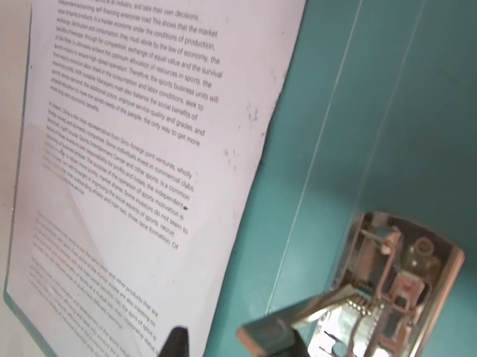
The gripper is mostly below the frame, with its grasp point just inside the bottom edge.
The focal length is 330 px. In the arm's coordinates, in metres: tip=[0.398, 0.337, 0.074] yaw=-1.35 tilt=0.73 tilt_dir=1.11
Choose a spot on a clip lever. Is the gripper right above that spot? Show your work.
Clip lever: pixel (301, 317)
Where the gripper would land: (301, 278)
Offset right in the picture ≈ 0.017 m
Offset up in the picture ≈ 0.005 m (measured parallel to the ground, though from here the point appears below the landing spot)
Picture right, in the arm's axes = (cos(yaw), sin(yaw)) = (cos(-1.35), sin(-1.35)) = (0.219, -0.976)
Picture up, in the arm's axes = (-sin(yaw), cos(yaw)) = (0.976, 0.219)
Move = offset right × picture right + offset up × picture up = 0.017 × (0.219, -0.976) + 0.005 × (0.976, 0.219) = (0.009, -0.015) m
New position = tip + move = (0.398, 0.337) + (0.009, -0.015) = (0.407, 0.322) m
Length of the move = √(0.009² + (-0.015)²) = 0.017 m
Lined up (within 0.02 m)? 0.017 < 0.02, so yes
